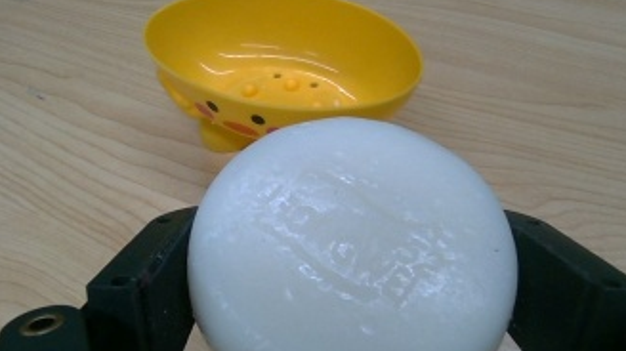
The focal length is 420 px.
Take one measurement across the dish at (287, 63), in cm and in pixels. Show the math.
Actual size ~ 10.3 cm
Opposite edges: (163, 84), (404, 30)
Apparent size = sqrt((404 - 163)**2 + (84 - 30)**2) = 247 px
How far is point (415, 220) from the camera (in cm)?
7.5
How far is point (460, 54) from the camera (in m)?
0.248
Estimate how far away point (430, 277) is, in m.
0.071
